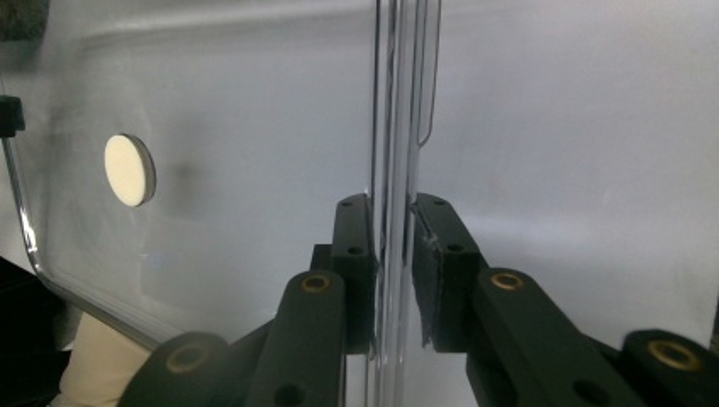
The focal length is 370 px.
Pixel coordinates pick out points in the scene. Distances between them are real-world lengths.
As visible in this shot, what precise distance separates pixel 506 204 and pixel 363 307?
7.3 cm

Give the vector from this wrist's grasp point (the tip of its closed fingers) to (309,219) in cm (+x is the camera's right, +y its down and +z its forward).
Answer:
(-3.0, 0.1, 4.4)

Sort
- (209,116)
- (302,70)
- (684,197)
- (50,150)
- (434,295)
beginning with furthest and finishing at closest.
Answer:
(50,150)
(209,116)
(302,70)
(684,197)
(434,295)

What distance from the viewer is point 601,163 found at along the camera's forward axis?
0.110 metres

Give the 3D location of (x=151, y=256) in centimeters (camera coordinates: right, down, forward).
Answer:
(-12.4, 3.2, 22.0)

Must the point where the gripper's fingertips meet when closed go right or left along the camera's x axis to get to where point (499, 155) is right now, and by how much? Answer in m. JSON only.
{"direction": "right", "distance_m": 0.039}

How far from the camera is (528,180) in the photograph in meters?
0.121

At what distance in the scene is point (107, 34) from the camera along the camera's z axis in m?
0.235

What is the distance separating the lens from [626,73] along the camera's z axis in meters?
0.108

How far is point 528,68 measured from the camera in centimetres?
12.1

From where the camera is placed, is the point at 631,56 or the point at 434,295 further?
the point at 631,56

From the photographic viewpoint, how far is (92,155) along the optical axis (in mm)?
246

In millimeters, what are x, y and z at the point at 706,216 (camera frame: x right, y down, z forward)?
(94, 4, 99)

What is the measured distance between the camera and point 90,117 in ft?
0.809

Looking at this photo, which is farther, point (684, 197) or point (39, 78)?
point (39, 78)

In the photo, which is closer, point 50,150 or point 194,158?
point 194,158

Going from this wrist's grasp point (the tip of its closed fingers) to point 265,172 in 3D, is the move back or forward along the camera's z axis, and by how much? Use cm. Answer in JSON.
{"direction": "forward", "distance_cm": 5.9}

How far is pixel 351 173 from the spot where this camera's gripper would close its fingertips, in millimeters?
38

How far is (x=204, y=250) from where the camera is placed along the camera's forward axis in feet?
0.643

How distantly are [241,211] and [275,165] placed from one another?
31 millimetres

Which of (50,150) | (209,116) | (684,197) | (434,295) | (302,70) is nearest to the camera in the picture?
(434,295)

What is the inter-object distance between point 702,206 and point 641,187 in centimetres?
1.4

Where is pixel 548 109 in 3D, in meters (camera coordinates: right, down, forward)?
(0.061, -0.030, 0.118)

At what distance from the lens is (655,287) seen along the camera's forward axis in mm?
104

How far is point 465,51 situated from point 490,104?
0.070 ft

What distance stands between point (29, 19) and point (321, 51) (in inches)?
11.34
